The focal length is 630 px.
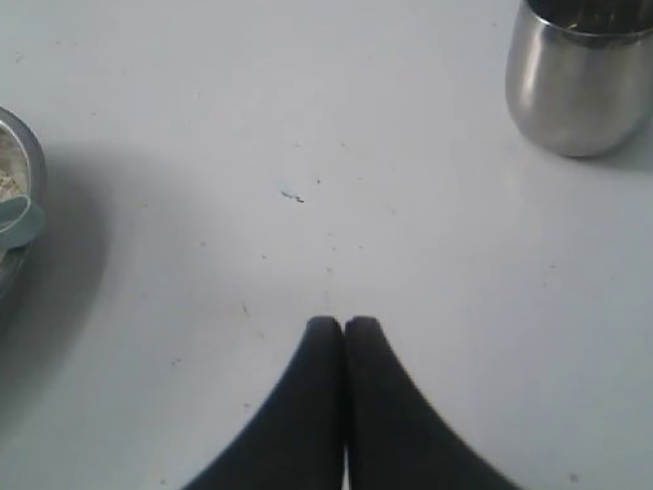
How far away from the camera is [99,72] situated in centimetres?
41.8

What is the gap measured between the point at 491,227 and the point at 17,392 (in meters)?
0.216

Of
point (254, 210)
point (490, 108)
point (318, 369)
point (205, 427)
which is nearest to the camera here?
point (318, 369)

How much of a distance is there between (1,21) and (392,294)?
0.389 m

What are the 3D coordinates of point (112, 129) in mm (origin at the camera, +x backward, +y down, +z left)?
(-377, -69, 128)

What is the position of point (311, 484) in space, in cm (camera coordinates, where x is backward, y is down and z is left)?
(-6.9, 2.5, 0.2)

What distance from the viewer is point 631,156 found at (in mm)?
321

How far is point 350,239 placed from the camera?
30.2 centimetres

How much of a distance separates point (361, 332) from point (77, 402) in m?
0.188

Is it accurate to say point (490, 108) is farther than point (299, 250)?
Yes

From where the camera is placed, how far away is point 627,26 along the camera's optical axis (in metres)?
0.307

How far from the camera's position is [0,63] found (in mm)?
438

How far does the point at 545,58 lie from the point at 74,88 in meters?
0.293

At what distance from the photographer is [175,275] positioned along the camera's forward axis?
298mm

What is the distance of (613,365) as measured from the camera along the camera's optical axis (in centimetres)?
24.8

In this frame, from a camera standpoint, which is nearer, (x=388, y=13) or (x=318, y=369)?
(x=318, y=369)

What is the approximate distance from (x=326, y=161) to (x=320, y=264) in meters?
0.071

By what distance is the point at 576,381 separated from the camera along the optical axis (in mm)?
245

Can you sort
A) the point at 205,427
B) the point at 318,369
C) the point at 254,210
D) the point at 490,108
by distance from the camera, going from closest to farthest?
the point at 318,369, the point at 205,427, the point at 254,210, the point at 490,108

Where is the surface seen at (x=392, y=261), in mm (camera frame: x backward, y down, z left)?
(-291, 7, -30)

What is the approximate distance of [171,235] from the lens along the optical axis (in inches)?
12.38

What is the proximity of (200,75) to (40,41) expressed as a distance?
0.450ft

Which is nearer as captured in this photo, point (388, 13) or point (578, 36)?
point (578, 36)
